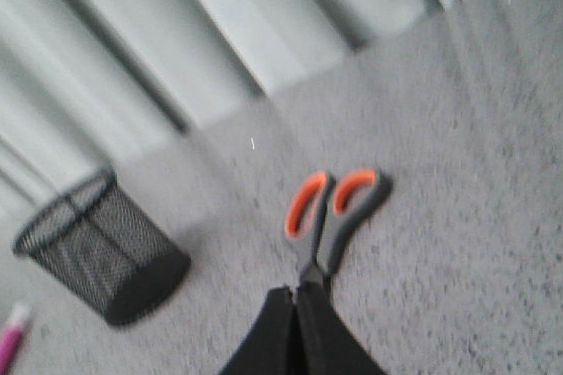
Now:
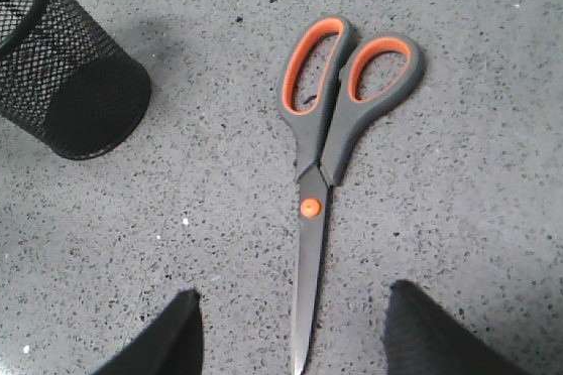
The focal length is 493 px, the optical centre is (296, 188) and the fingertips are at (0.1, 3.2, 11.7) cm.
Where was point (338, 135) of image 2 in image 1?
[328, 239]
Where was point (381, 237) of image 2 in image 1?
[373, 299]
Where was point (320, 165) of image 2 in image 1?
[317, 263]
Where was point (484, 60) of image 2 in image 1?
[434, 166]
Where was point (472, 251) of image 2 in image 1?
[450, 284]
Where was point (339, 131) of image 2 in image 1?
[328, 236]
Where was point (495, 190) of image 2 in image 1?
[460, 238]
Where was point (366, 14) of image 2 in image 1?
[347, 169]
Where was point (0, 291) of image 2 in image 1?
out of view
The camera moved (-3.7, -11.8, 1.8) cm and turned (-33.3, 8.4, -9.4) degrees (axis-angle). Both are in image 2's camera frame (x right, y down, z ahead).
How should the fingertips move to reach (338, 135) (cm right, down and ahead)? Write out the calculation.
Same point in image 1: (328, 239)
Lens distortion: small
Without the rotation = (328, 239) rotated by (33.3, -8.4, 9.4) degrees = (270, -68)
Disparity in y = -68 - 135 = -203 px
Pixels from centre = -68 - 188 = -256 px
Depth = (focal length * move down - pixels from centre * move ahead) / disparity = (493 * (-11.8) - (-256) * 1.8) / (-203) = (-5817.4 - (-460.8)) / (-203) = -5356.6 / (-203) = 26.4 cm
Right of the camera = (x - centre x) * depth / focal length = (338 - 296) * 26.4 / 493 = 2.2 cm
Down from the camera = (y - centre y) * depth / focal length = (135 - 188) * 26.4 / 493 = -2.8 cm
From the fingertips = (right, down, depth) - fingertips = (2.2, -2.8, 26.4) - (0.1, 3.2, 11.7) = (2.1, -6.0, 14.7) cm
Would the fingertips close on that exact spot? no
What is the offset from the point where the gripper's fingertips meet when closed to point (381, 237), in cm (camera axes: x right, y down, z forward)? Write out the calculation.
Same point in image 1: (373, 299)
Lens distortion: small
Without the rotation = (373, 299) rotated by (33.3, -8.4, 9.4) degrees = (305, 9)
Disparity in y = 9 - 237 = -228 px
Pixels from centre = 9 - 188 = -179 px
Depth = (focal length * move down - pixels from centre * move ahead) / disparity = (493 * (-11.8) - (-179) * 1.8) / (-228) = (-5817.4 - (-322.2)) / (-228) = -5495.2 / (-228) = 24.1 cm
Right of the camera = (x - centre x) * depth / focal length = (381 - 296) * 24.1 / 493 = 4.2 cm
Down from the camera = (y - centre y) * depth / focal length = (237 - 188) * 24.1 / 493 = 2.4 cm
From the fingertips = (right, down, depth) - fingertips = (4.2, 2.4, 24.1) - (0.1, 3.2, 11.7) = (4.1, -0.8, 12.4) cm
Would the fingertips close on that exact spot? no
